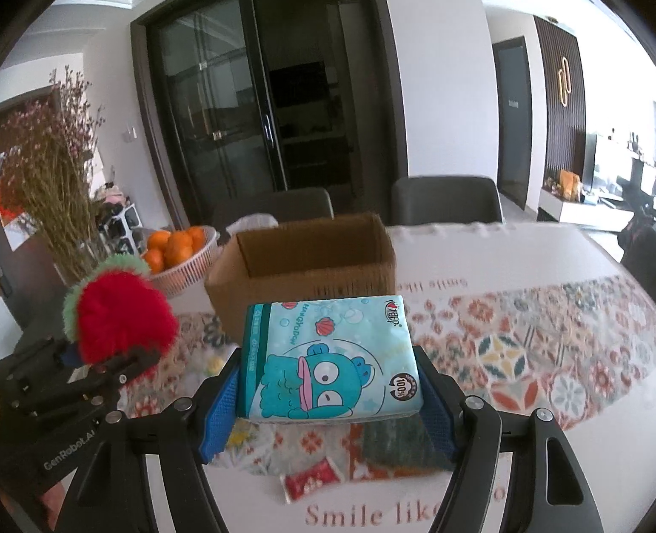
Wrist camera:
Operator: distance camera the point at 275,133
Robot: The camera is 1397 millimeters from the point at 275,133.
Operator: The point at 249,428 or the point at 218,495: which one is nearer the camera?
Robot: It looks like the point at 218,495 is nearer.
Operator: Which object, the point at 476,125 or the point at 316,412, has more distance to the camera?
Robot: It's the point at 476,125.
